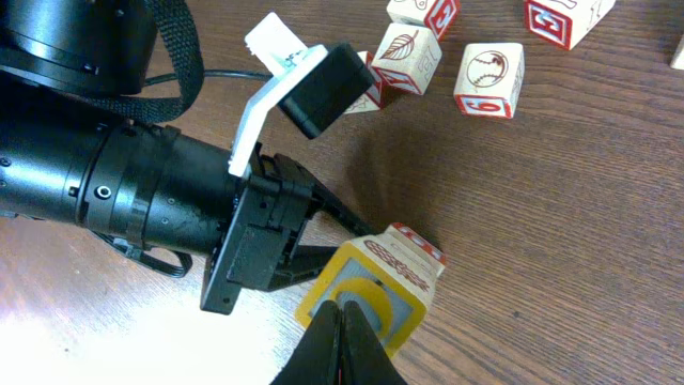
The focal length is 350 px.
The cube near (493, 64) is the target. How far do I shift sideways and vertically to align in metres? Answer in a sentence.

Jog 0.08 m right and 0.06 m up.

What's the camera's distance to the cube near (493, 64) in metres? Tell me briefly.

Estimated at 0.19 m.

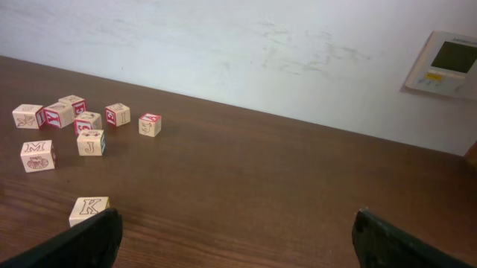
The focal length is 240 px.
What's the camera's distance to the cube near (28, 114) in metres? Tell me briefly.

Estimated at 0.38 m.

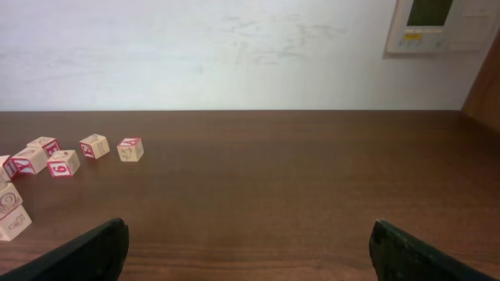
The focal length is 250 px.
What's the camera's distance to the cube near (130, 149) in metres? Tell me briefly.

Estimated at 0.42 m.

